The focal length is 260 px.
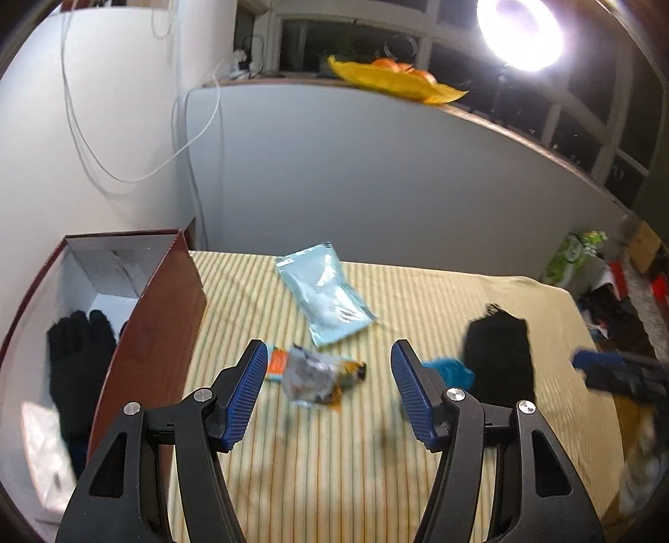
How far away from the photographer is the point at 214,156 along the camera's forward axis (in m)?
0.47

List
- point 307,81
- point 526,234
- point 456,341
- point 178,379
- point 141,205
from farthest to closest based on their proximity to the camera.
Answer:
point 526,234
point 307,81
point 141,205
point 456,341
point 178,379

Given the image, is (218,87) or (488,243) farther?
(488,243)

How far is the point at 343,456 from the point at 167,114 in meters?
0.58

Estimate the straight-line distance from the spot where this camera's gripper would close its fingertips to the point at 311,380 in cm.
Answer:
7.4

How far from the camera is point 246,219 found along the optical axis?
58.7 centimetres

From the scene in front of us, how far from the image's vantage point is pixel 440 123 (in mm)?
414

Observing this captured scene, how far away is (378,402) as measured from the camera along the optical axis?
0.21 meters

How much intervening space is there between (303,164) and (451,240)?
41.4cm

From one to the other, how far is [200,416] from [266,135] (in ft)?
1.68

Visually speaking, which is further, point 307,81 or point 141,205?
point 307,81

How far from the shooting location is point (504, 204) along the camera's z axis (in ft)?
1.74

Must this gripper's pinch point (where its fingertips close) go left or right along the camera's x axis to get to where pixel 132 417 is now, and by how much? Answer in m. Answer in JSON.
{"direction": "left", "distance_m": 0.065}

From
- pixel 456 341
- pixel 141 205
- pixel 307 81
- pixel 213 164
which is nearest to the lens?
pixel 456 341

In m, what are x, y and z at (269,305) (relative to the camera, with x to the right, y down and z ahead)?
(-0.065, 0.029, 0.272)

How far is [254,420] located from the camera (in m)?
0.19

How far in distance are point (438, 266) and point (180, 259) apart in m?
0.66

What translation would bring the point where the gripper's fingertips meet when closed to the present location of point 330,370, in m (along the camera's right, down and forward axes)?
(0.000, 0.034, 0.056)

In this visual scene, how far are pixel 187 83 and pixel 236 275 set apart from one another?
0.44m

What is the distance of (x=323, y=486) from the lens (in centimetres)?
15.4

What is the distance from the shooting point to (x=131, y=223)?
32.8cm

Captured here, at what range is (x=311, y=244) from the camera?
0.64m

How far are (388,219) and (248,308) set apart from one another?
424 mm

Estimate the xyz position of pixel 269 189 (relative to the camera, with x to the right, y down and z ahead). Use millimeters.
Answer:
(-135, -197, 533)

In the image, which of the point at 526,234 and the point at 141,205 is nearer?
the point at 141,205

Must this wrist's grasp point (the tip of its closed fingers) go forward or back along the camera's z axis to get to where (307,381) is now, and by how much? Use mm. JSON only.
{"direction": "forward", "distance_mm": 59}

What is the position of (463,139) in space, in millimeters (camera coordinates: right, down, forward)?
(278, -292, 432)
